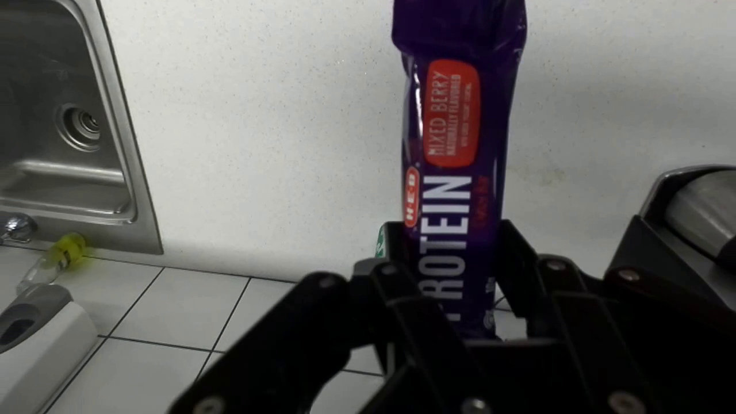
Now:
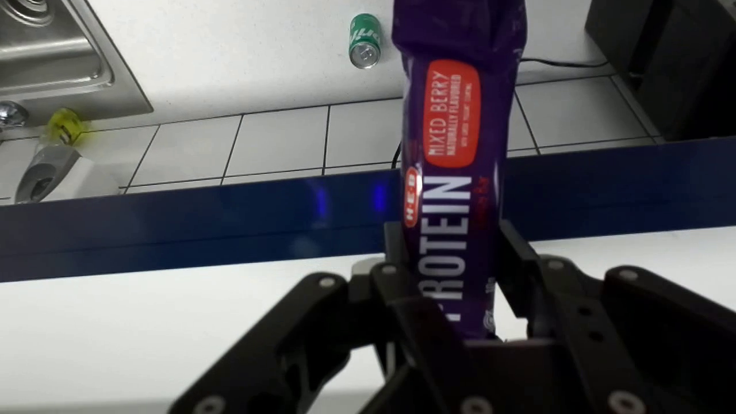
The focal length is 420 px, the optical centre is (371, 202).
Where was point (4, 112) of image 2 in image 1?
[14, 224]
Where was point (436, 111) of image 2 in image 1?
moved
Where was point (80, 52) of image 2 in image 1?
[112, 182]
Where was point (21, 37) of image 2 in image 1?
[63, 157]
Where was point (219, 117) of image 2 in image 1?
[226, 274]
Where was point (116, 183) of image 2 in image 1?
[96, 329]
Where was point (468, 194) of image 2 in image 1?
moved
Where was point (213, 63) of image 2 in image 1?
[238, 227]
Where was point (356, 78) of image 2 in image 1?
hidden
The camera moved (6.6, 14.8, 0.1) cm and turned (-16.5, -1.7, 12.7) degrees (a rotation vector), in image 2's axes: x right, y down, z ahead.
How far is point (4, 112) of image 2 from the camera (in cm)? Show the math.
In image 1: (14, 224)
Lens distortion: small
With the camera's turn undone = (14, 224) rotated by (16.5, 1.7, -12.7) degrees = (35, 179)
Parallax in y = 179 - 112 = 67 px
Pixels from centre = 179 - 202 = -23 px
Depth = (focal length * move down - pixels from centre * move ahead) / parallax = (420 * 14.8 - (-23) * 0.1) / 67 = (6216 - (-2.3)) / 67 = 6218.3 / 67 = 92.8 cm
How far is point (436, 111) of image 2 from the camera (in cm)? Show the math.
In image 1: it moved, so can't triangulate
Estimated depth: about 13.8 cm
